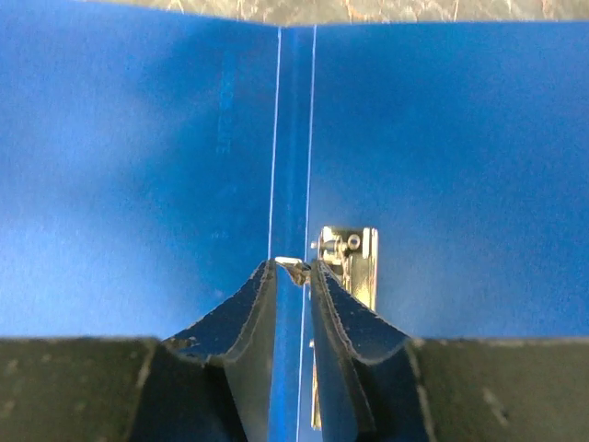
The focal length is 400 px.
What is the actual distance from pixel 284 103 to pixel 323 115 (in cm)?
2.1

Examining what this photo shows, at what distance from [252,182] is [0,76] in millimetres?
136

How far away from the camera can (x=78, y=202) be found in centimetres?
19.7

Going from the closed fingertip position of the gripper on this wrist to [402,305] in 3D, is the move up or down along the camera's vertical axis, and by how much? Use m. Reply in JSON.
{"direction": "down", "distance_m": 0.026}

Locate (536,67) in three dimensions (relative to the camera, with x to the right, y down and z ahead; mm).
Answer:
(133, -84, 216)

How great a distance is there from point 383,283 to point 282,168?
79mm

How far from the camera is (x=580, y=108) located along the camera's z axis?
0.216 meters

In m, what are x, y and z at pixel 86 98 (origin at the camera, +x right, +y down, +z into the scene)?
(-0.105, -0.062, 0.200)

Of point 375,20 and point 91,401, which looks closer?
point 91,401

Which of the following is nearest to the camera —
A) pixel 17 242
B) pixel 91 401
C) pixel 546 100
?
pixel 91 401

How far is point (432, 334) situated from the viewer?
0.205 m

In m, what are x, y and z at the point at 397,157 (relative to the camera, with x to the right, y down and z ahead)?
(0.054, -0.034, 0.208)

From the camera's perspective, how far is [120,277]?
0.643 feet

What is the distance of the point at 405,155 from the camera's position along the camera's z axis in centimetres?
20.8

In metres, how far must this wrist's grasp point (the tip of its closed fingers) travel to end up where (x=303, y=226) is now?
0.056

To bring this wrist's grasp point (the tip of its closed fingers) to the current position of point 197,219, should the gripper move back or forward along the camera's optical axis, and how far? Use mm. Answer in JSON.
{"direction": "forward", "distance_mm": 51}

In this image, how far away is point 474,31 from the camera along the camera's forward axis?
0.215m

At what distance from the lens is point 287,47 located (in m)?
0.208

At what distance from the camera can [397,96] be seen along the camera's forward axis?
0.210 metres

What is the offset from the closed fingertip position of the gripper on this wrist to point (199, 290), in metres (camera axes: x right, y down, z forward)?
(-0.047, 0.017, 0.049)

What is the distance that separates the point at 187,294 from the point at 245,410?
144mm

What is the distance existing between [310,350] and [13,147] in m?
0.179

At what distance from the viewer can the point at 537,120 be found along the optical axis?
21.4 centimetres

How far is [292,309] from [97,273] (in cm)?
9.8

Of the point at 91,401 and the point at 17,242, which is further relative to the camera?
the point at 17,242

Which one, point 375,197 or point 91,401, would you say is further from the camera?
point 375,197

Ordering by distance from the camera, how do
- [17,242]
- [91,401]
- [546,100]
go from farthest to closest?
[546,100] > [17,242] > [91,401]
